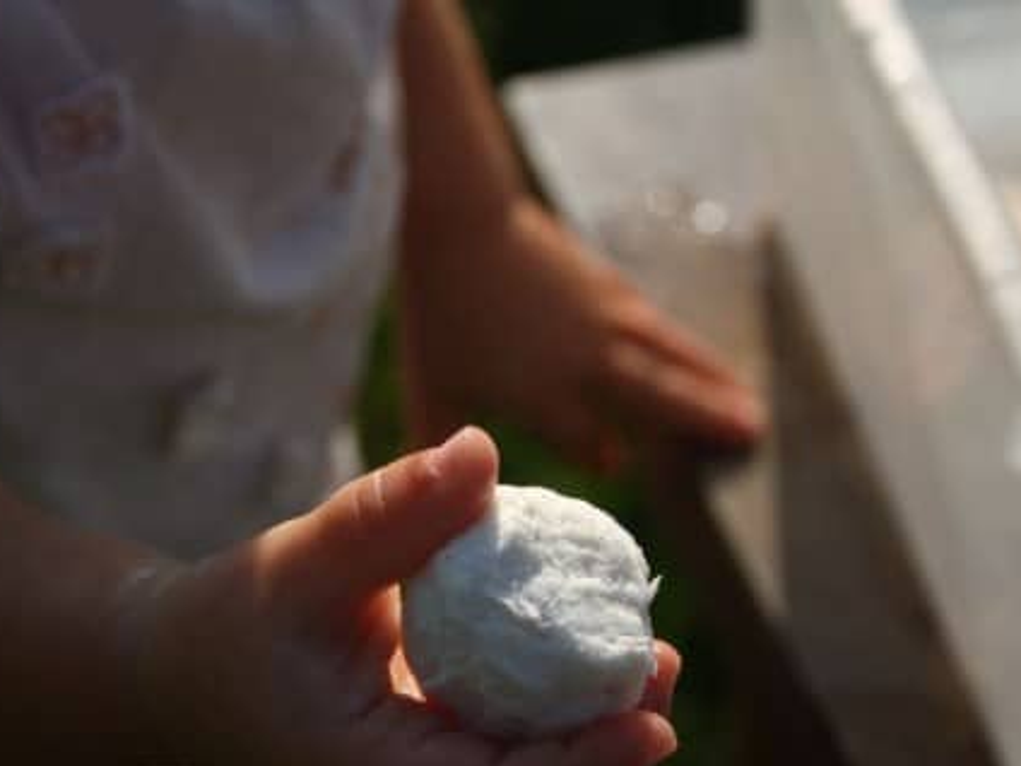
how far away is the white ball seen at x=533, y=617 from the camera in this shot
40.0 centimeters

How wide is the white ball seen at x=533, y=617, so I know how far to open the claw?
4.1 centimeters

